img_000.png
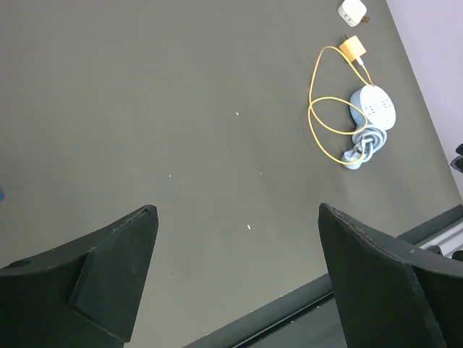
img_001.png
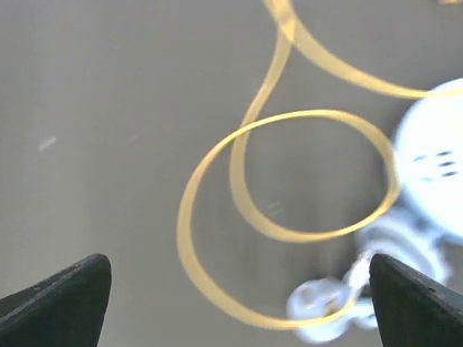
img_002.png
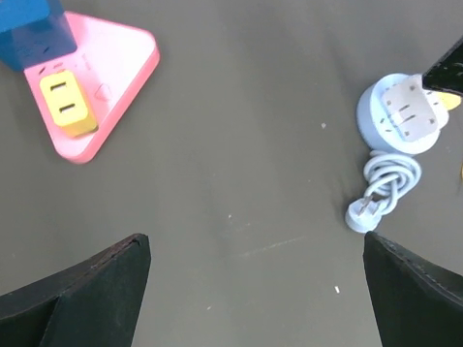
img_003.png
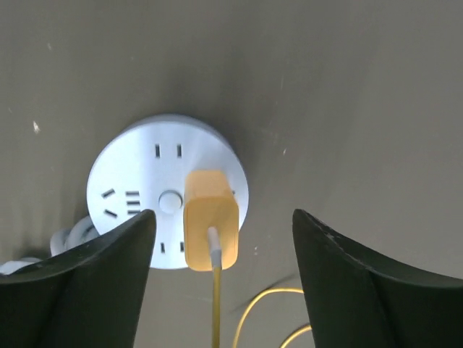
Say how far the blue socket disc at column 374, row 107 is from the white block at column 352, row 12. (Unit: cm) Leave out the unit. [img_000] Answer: 24.3
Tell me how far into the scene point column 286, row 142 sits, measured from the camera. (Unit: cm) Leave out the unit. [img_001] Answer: 30.1
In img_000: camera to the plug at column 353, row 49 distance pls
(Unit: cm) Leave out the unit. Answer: 59.4
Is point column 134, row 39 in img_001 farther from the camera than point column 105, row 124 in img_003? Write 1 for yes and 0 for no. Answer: 1
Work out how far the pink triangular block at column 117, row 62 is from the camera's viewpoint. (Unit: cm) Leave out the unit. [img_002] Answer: 35.7
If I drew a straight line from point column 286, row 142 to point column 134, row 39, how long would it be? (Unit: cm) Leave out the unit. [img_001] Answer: 14.0
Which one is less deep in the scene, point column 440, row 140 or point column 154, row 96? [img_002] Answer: point column 154, row 96
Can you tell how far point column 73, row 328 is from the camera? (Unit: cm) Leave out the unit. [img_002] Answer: 9.0
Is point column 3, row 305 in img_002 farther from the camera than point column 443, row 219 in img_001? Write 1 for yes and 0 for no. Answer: 0
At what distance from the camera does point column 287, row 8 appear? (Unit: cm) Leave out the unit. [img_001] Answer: 31.7
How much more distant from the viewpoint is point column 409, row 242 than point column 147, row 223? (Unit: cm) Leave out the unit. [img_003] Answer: 12.0
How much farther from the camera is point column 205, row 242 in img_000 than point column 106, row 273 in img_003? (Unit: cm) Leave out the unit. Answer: 32.1
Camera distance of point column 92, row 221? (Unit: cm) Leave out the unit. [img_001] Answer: 31.8
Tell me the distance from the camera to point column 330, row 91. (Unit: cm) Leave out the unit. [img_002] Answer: 45.8
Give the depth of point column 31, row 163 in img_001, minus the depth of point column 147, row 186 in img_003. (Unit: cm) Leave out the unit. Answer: 16.0
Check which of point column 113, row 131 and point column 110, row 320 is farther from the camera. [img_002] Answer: point column 113, row 131
